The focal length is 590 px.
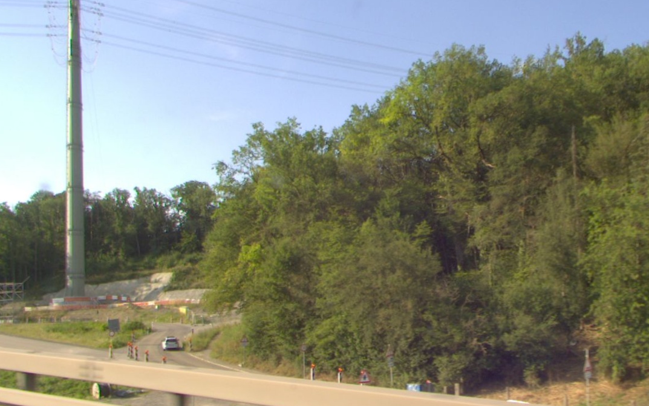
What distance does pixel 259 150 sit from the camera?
223ft

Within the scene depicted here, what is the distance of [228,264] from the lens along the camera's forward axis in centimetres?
7092

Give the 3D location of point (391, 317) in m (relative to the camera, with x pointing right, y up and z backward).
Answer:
(4.80, -8.04, -42.66)

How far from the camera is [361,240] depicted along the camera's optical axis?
45.8m

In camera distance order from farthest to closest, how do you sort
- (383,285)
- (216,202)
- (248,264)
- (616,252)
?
(248,264) → (216,202) → (383,285) → (616,252)

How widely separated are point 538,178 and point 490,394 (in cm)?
1963

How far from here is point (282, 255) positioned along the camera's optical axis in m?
50.0

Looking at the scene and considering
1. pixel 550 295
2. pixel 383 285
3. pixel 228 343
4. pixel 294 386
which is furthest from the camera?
pixel 228 343

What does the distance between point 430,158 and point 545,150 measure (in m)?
20.9

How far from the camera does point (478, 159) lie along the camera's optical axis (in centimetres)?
5275

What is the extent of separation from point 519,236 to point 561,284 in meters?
10.9

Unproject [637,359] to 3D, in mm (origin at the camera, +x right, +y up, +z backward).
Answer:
(19511, -9267, -34124)

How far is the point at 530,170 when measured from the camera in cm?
4488

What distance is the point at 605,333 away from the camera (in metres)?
32.4

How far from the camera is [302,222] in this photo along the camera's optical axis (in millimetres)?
55783

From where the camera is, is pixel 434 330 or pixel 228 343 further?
pixel 228 343

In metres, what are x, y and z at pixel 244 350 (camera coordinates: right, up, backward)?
(-7.74, -13.85, -58.52)

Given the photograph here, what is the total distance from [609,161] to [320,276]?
22.4m

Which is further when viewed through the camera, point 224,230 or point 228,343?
point 224,230

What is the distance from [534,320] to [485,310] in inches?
305

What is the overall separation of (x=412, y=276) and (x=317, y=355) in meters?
12.1

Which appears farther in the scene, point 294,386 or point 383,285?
point 294,386

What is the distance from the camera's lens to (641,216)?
106ft
